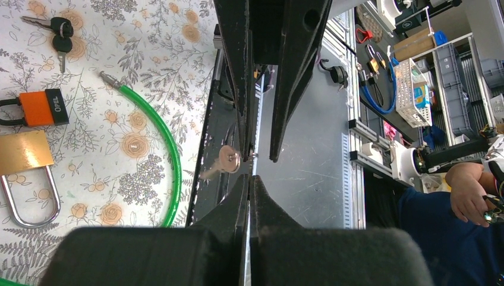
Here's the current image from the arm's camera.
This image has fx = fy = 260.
From the camera's own point of view, is the key at pixel 58,24 toward its left or right? left
If someone wants to set a spoon beside the key at pixel 58,24 on the side opposite the gripper, which side, right or left, in the camera's view should they use? left
